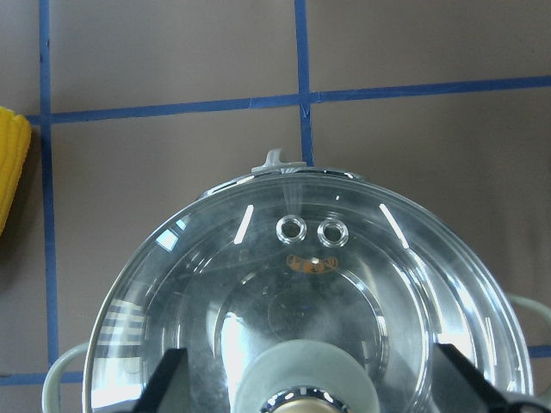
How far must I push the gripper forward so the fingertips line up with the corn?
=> 190 millimetres
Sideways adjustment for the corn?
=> left 238 millimetres
